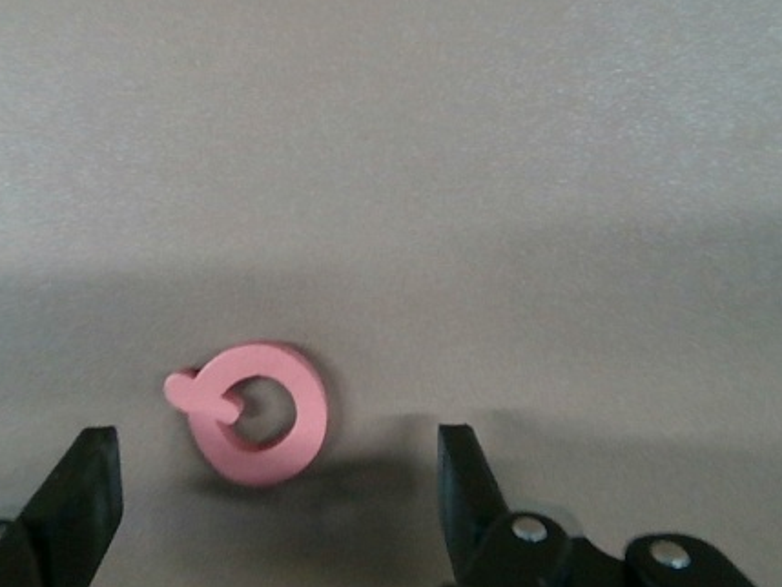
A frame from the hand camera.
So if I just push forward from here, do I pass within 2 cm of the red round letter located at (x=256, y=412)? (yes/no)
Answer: yes
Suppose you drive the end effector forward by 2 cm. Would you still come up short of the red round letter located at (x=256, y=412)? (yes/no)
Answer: no
